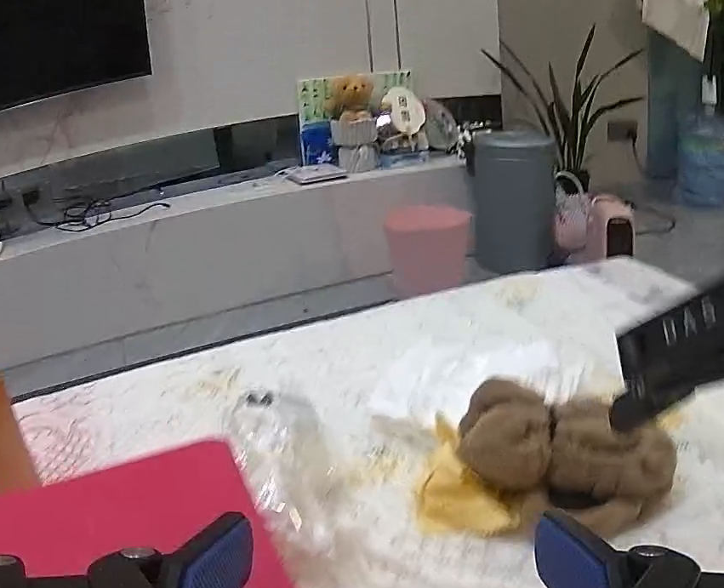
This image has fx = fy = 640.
- am i right that the surface at (173, 100) is further from camera than the surface at (647, 48)
True or false?
= False
- How far is the surface at (189, 487) located from the surface at (152, 205) in m? Number only.
= 1.62
- If I'm looking through this camera, how far away is the surface at (314, 288) in m? Number only.
= 1.82
- What's the distance to the surface at (167, 296) from the camera position in m? Number only.
= 1.67
- Estimate the camera's range to the surface at (189, 487). [m] Number only.
= 0.22
- Quick one: depth of the surface at (152, 205) in m? Number only.
= 1.71
